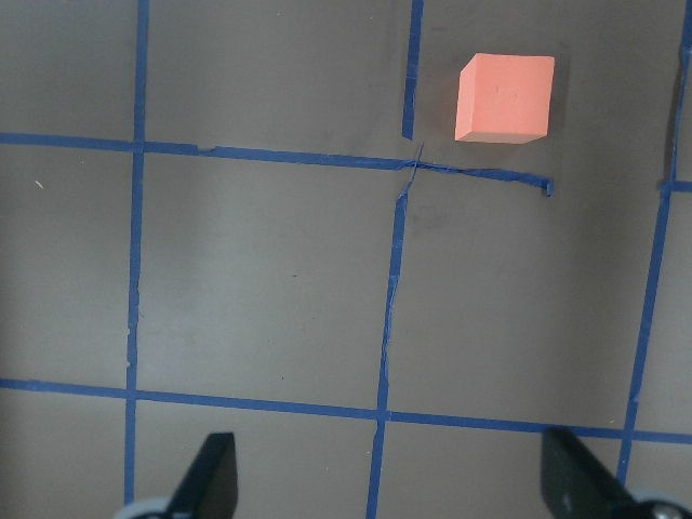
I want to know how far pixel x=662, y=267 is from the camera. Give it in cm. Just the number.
46.3
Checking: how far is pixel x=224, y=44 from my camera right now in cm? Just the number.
44.9
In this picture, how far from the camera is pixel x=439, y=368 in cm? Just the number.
48.1
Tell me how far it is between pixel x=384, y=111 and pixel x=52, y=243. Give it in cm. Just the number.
33.6
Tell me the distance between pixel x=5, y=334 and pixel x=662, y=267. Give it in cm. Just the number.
63.0
